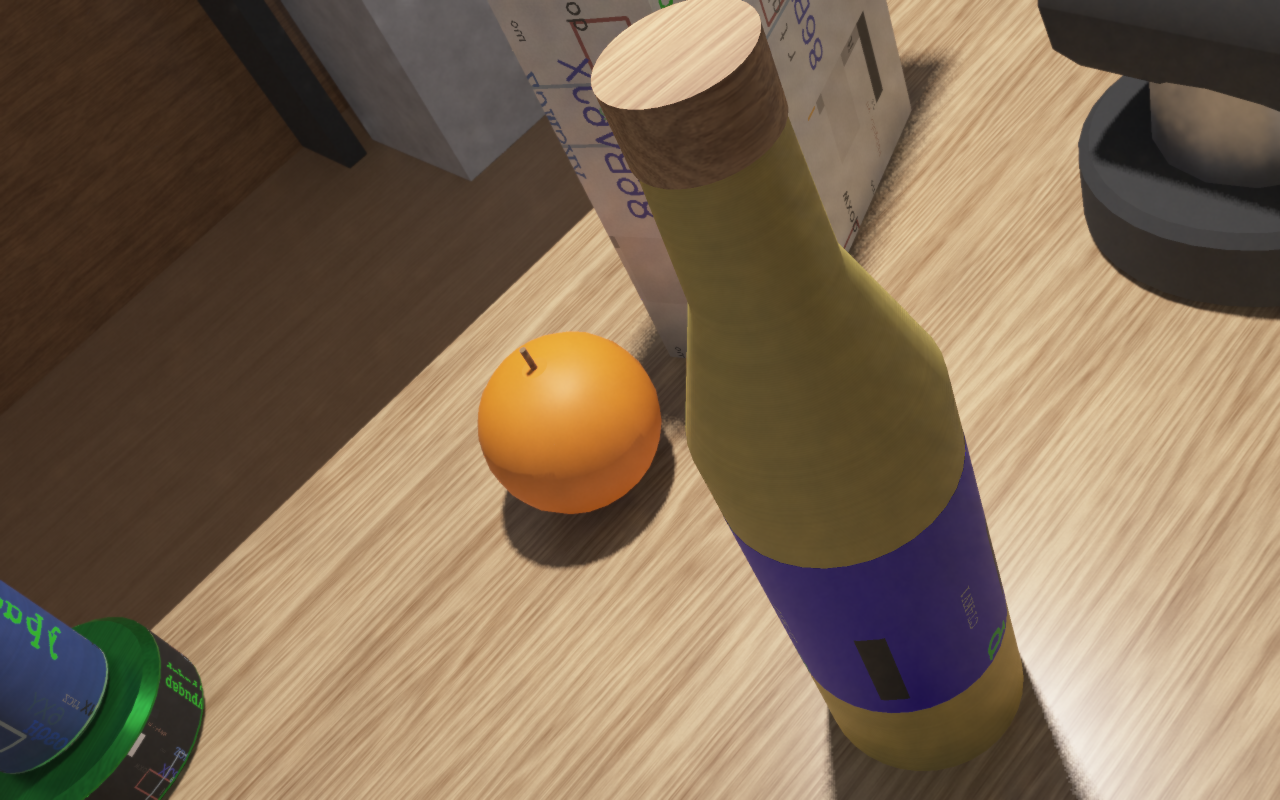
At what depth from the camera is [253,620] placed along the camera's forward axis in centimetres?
46.9

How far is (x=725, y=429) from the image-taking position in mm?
233

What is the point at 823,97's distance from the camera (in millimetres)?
440

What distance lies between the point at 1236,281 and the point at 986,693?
6.93 inches

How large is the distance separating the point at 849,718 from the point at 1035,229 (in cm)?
22.8

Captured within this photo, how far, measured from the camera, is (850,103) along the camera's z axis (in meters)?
0.463

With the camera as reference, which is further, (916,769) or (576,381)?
(576,381)

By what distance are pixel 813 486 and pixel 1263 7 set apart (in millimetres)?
207

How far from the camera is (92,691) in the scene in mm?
412

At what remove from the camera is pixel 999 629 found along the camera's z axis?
0.300m

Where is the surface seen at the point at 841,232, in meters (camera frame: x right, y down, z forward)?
(0.084, -0.070, 0.471)

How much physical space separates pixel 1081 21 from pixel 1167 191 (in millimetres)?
70

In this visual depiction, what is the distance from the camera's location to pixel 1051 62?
0.511 m

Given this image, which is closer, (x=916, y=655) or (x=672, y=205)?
(x=672, y=205)

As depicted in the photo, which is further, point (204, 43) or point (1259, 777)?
point (204, 43)

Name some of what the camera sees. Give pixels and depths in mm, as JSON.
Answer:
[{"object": "bottle", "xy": [814, 401], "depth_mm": 221}]

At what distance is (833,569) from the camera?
0.821ft

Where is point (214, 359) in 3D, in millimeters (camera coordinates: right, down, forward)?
(-887, -84, 2350)
